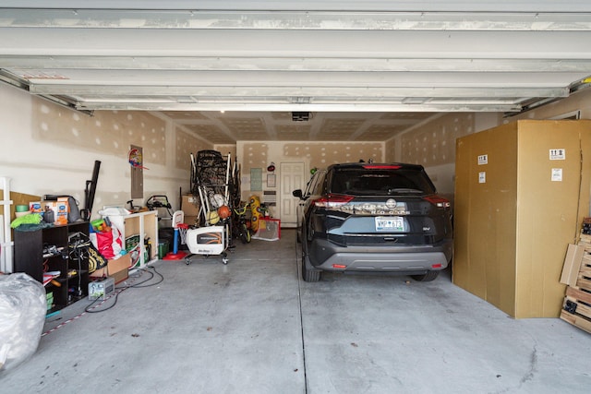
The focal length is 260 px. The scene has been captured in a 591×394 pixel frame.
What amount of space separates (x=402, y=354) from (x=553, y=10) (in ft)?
7.84

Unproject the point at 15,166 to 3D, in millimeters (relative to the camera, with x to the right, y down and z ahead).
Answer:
(-2847, -310, 2639)

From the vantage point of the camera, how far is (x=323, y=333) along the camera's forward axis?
219 cm

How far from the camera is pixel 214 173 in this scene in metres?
5.77

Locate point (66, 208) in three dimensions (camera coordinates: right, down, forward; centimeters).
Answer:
(-250, 13, 285)

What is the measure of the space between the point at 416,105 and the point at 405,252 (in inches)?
78.5

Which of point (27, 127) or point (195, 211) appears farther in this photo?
point (195, 211)

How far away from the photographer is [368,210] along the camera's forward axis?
8.46 feet

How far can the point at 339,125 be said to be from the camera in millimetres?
6184

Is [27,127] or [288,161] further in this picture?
[288,161]

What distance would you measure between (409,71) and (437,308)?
7.71 feet

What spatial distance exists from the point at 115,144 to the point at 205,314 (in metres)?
3.23

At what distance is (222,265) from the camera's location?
4.25 metres

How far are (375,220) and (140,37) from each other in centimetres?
249

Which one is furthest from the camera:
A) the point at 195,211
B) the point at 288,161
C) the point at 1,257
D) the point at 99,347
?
the point at 288,161

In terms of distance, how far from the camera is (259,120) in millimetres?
5879

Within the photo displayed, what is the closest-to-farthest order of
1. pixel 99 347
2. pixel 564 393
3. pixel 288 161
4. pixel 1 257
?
pixel 564 393 < pixel 99 347 < pixel 1 257 < pixel 288 161

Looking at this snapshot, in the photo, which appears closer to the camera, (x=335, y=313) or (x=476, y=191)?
(x=335, y=313)

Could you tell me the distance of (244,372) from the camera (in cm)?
172

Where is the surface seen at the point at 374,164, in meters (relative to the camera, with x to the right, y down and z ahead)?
(0.84, -0.34, 2.76)

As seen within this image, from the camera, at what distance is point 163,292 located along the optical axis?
122 inches

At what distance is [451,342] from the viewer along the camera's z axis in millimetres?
2064

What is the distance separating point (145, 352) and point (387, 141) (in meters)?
7.82
